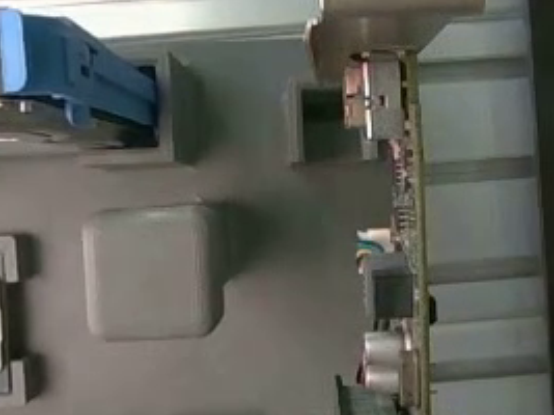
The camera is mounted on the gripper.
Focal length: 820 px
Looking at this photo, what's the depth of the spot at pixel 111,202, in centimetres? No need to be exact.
Looks like 32 centimetres.
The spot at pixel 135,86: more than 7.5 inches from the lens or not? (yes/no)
yes
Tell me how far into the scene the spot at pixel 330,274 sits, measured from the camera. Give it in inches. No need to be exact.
13 inches or so.
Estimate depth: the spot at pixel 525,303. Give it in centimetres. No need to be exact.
I'd estimate 32 centimetres.
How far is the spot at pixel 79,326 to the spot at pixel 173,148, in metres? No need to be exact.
Just about 0.09 metres.
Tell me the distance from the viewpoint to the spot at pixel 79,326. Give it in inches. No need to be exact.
13 inches.
